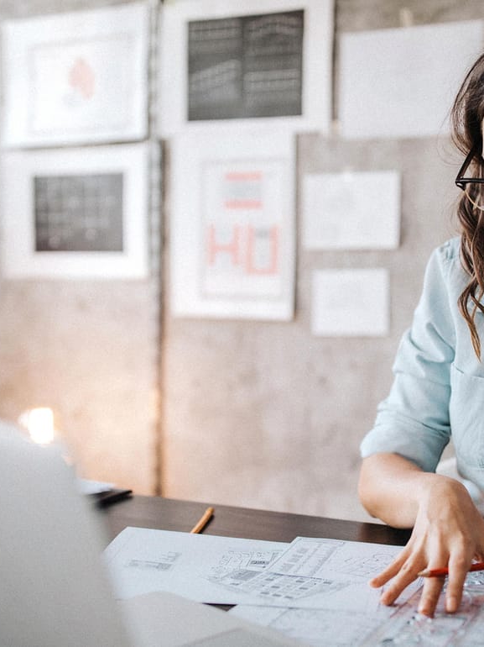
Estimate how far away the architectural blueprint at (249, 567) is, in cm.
93.7
